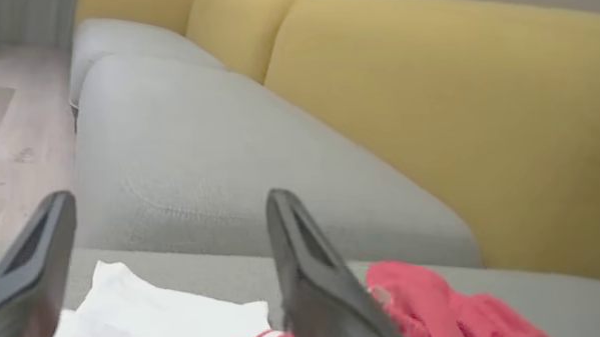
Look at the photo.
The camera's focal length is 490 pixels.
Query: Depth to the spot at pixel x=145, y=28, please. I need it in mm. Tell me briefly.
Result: 2327mm or so.
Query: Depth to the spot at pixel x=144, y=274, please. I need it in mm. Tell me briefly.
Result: 356mm or so.
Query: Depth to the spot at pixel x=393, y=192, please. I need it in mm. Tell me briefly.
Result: 805mm or so.
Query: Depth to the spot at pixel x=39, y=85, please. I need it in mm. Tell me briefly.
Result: 2097mm or so.
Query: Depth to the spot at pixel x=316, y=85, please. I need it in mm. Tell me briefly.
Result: 1390mm or so.
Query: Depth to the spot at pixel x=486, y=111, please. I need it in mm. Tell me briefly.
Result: 896mm or so.
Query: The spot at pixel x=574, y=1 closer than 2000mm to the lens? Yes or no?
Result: yes
